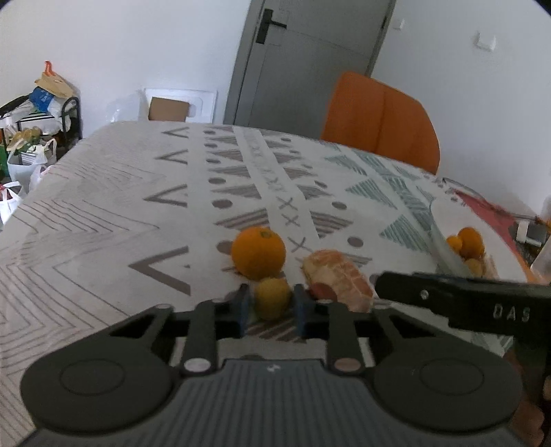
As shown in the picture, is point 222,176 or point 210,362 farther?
point 222,176

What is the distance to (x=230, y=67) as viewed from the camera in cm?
128.9

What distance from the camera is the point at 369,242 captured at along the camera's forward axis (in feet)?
0.820

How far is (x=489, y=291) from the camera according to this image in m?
0.087

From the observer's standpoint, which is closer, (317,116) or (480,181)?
(480,181)

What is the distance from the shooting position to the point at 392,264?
0.233m

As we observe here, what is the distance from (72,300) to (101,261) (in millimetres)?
38

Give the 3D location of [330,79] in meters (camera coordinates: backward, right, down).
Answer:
(-1.430, 0.370, -0.978)

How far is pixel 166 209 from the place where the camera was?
8.28 inches

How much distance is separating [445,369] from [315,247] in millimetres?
179

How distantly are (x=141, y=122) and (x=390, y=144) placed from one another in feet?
2.378

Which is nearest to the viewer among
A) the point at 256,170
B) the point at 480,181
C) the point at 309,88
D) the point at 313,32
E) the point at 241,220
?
the point at 241,220

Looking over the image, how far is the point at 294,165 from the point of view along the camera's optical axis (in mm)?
335

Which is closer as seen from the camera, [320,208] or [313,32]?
[320,208]

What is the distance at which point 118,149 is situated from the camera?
0.902 ft

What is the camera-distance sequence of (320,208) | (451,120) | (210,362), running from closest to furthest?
(210,362)
(320,208)
(451,120)

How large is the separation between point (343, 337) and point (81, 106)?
1.870m

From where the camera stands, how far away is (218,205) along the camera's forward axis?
0.231 meters

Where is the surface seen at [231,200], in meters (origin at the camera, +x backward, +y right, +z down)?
(-0.238, -0.039, -0.027)

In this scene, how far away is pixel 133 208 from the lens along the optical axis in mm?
202

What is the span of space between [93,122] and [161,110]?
1.697 feet

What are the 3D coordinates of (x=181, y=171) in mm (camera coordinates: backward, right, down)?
(-263, -100, -64)

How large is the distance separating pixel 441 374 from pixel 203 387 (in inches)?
2.35
